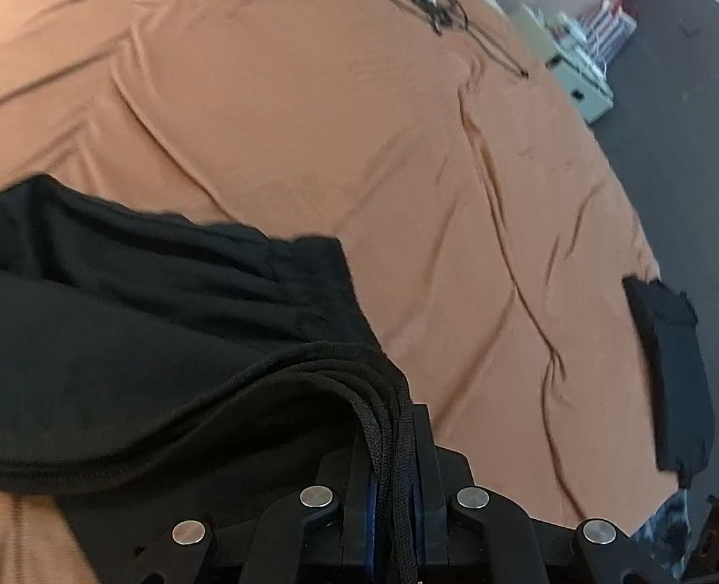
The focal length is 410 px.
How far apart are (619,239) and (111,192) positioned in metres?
0.667

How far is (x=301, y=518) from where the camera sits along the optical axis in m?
0.069

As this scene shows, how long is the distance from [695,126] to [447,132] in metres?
1.374

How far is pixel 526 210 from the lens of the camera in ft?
1.442

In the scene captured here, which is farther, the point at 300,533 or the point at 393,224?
the point at 393,224

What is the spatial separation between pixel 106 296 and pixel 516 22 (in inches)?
66.09

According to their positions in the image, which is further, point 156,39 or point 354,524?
point 156,39

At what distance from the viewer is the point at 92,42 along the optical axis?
0.839ft

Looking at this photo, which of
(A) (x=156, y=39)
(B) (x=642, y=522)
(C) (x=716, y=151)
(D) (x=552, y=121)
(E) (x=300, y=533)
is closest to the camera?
(E) (x=300, y=533)

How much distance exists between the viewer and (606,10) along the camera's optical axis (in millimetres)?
1164

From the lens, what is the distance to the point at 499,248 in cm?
38.4

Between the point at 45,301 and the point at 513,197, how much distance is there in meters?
0.437

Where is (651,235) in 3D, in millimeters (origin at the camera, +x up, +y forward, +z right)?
(220, 1253, 1070)

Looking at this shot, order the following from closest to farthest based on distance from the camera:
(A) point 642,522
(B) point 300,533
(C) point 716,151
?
(B) point 300,533 → (A) point 642,522 → (C) point 716,151

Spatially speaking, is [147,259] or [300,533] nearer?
[300,533]

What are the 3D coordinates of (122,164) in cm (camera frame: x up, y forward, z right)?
(8.6, 23.7, -15.9)

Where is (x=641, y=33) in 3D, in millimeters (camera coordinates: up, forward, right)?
(1100, 1186, 1143)

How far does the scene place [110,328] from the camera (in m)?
0.155

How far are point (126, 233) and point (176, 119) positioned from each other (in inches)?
5.22

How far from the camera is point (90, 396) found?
0.142 m

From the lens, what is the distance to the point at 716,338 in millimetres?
1029

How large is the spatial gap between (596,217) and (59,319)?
25.21 inches

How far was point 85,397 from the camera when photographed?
0.142 m
